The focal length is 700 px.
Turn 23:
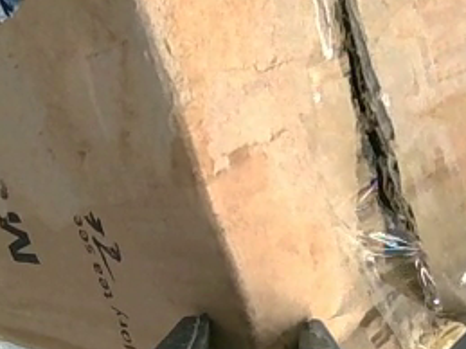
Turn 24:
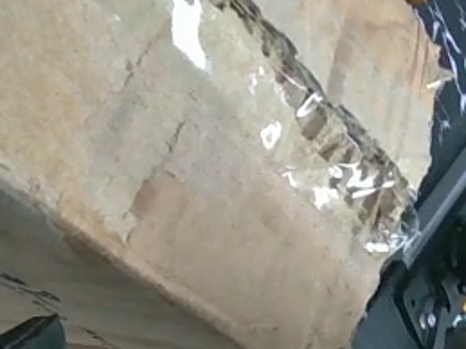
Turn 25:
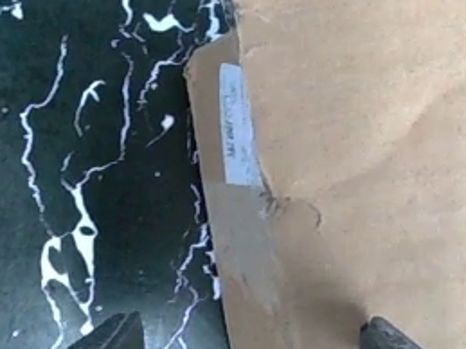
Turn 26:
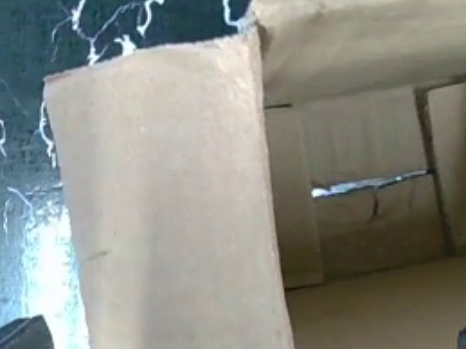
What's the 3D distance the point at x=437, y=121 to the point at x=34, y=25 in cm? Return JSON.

{"value_cm": 21.5}

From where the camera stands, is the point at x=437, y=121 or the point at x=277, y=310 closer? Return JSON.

{"value": "point at x=277, y=310"}

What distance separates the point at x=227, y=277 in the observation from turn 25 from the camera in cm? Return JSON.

{"value_cm": 33.3}

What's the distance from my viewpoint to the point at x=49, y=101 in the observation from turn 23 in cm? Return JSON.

{"value_cm": 15.4}

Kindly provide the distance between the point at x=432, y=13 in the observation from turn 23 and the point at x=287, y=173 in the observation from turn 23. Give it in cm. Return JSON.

{"value_cm": 6.1}

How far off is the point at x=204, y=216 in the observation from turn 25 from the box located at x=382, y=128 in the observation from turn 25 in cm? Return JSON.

{"value_cm": 21.6}

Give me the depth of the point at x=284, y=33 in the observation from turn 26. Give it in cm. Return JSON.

{"value_cm": 16.6}

